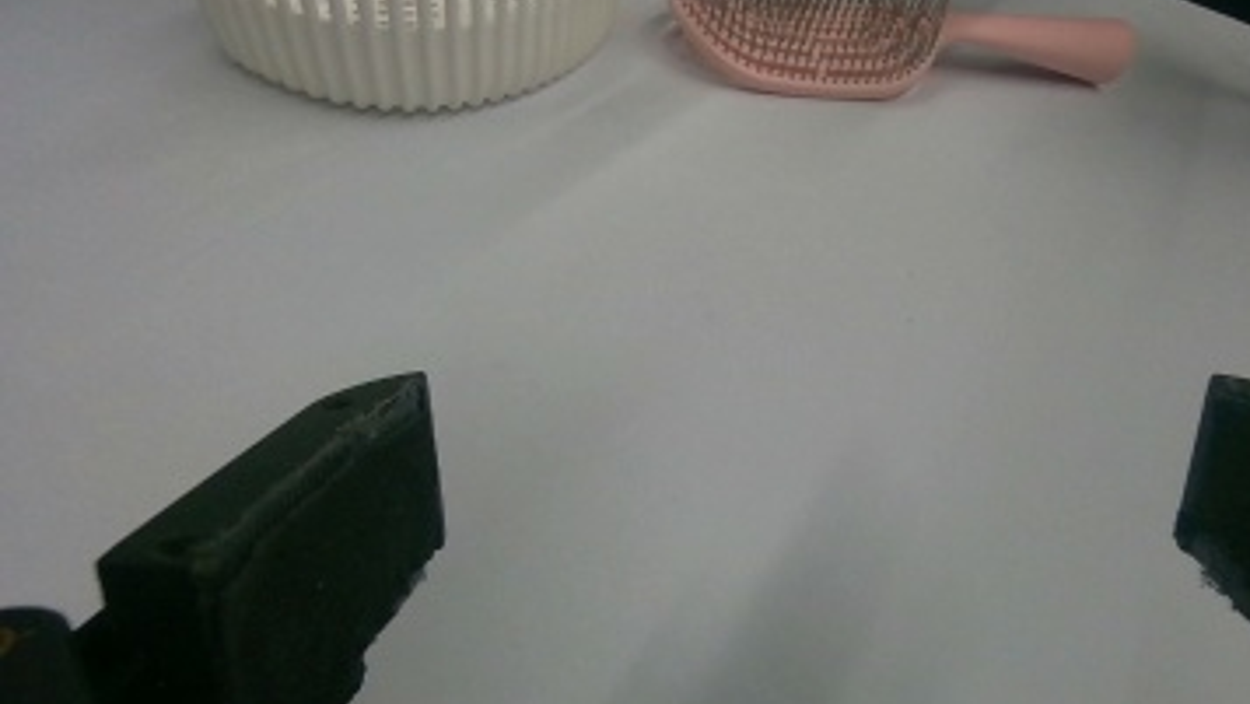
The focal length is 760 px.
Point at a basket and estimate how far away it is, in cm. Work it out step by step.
Location: (383, 19)
Opposite edges: (211, 21), (610, 21)
Size in pixels = 610 - 211 = 399 px
Physical size: about 12.6 cm
Depth = focal length * physical size / size in pixels = 760 * 12.6 / 399 = 24.0 cm
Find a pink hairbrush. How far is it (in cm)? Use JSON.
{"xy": [831, 33], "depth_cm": 32.9}
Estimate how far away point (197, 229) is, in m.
0.201
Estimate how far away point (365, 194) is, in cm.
22.2
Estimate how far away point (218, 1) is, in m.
0.223
